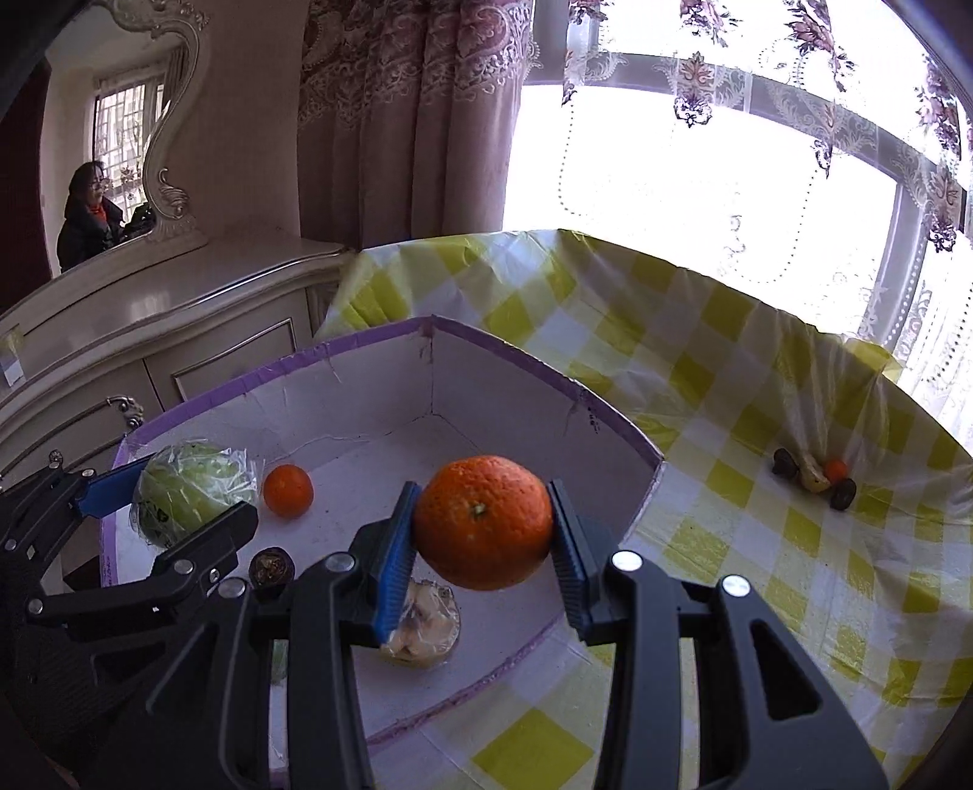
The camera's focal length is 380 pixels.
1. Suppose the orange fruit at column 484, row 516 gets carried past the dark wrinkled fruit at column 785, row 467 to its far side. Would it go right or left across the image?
right
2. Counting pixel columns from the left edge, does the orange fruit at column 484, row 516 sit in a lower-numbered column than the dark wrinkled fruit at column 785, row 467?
yes
